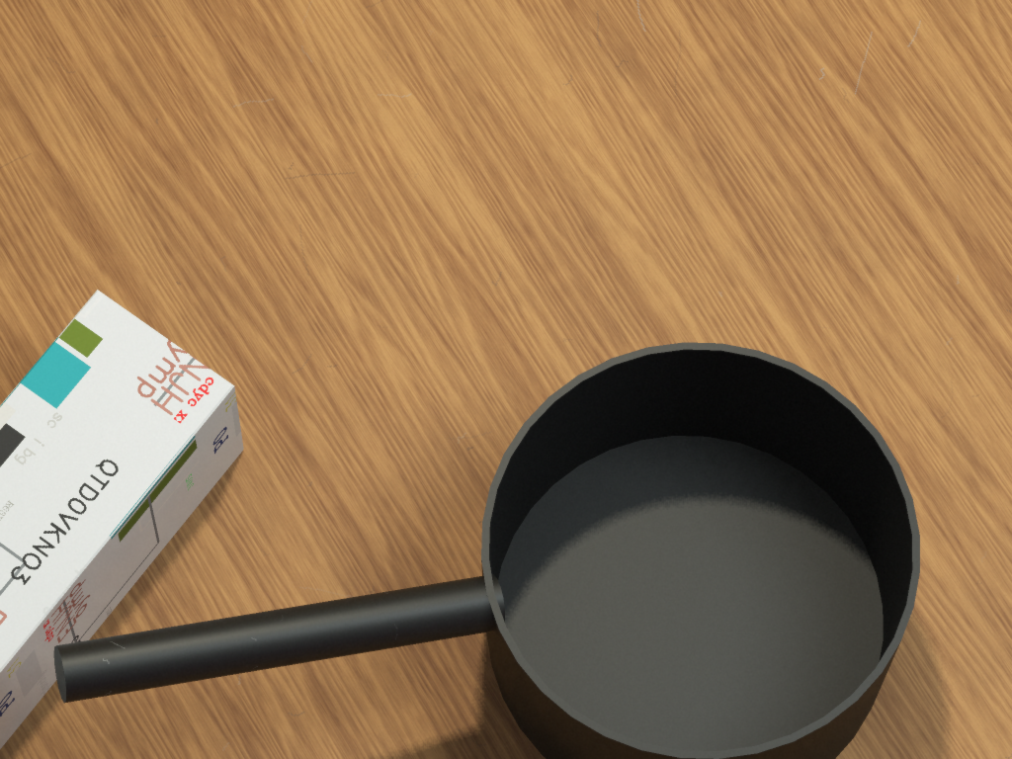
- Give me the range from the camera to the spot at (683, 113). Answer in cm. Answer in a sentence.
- The spot at (683, 113) lies at roughly 173cm from the camera.
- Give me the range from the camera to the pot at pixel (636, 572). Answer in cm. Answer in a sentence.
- The pot at pixel (636, 572) lies at roughly 165cm from the camera.
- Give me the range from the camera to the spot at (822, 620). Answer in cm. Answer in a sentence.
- The spot at (822, 620) lies at roughly 165cm from the camera.
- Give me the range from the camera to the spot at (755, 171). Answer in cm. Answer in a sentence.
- The spot at (755, 171) lies at roughly 172cm from the camera.
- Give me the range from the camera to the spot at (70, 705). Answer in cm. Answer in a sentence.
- The spot at (70, 705) lies at roughly 164cm from the camera.
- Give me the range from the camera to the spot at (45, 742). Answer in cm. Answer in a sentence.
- The spot at (45, 742) lies at roughly 163cm from the camera.
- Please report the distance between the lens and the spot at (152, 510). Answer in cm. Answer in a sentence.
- The spot at (152, 510) is at a depth of 161cm.
